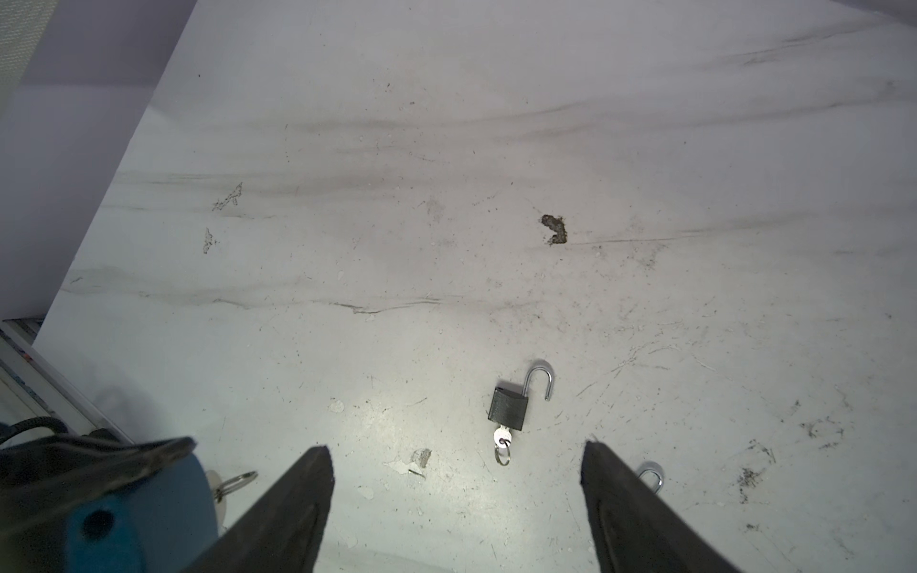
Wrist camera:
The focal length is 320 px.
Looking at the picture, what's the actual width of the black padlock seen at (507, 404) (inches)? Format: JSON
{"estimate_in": 1.2}

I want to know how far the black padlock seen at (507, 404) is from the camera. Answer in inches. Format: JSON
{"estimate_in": 11.6}

